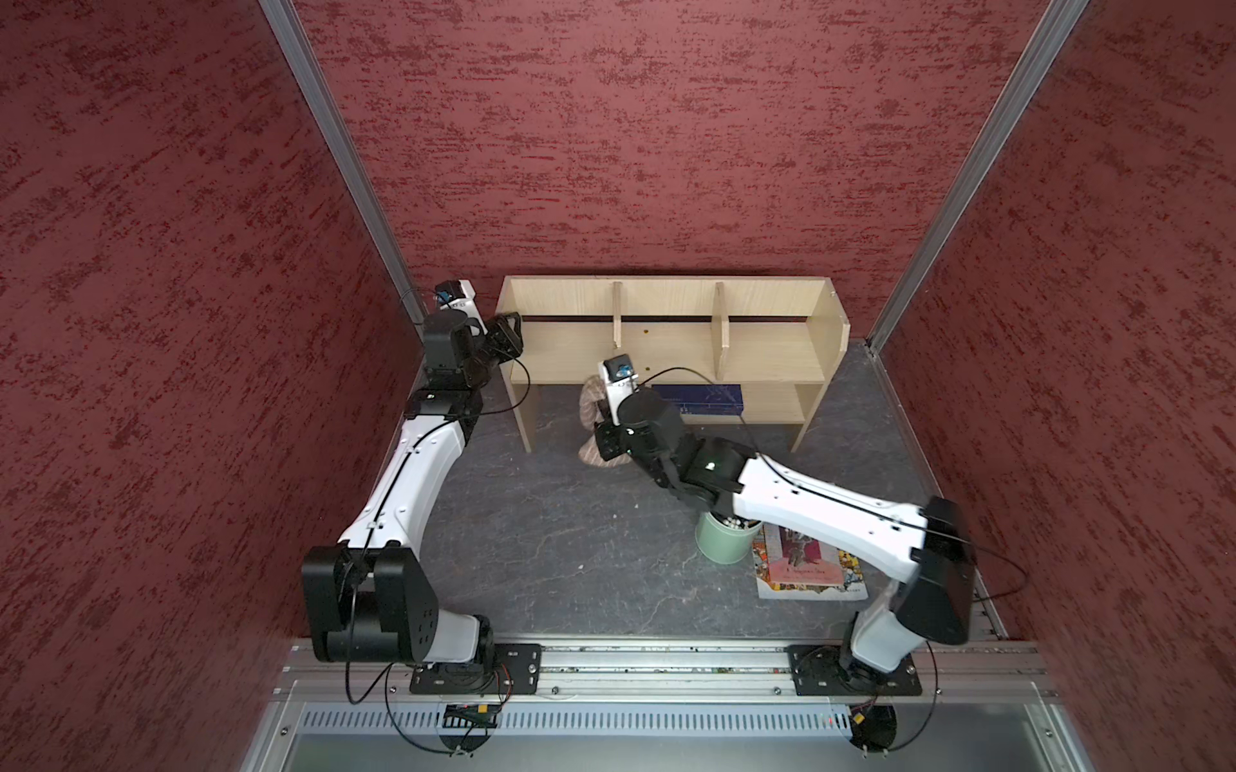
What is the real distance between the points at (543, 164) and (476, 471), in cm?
63.7
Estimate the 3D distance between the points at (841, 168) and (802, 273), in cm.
25.4
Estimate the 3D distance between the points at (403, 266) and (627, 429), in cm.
81.6
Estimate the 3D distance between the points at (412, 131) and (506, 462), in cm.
66.6
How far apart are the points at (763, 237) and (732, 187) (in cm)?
14.7
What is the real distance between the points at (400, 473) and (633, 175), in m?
0.708
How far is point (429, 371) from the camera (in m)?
0.610
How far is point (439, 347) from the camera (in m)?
0.589
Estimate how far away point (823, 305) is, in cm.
85.2
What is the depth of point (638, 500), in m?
0.948
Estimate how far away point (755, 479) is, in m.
0.508
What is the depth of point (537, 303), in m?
0.861
